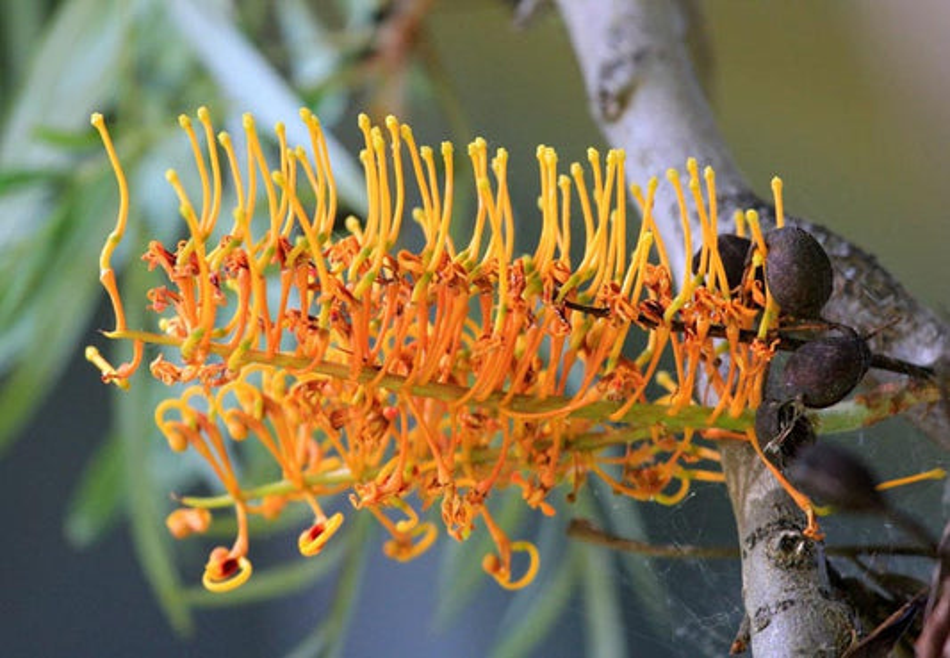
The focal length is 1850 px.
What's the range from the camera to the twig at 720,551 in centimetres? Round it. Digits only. 30
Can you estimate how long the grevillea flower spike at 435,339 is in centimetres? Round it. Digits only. 10
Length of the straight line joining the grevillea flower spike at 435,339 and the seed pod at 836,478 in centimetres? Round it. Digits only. 6
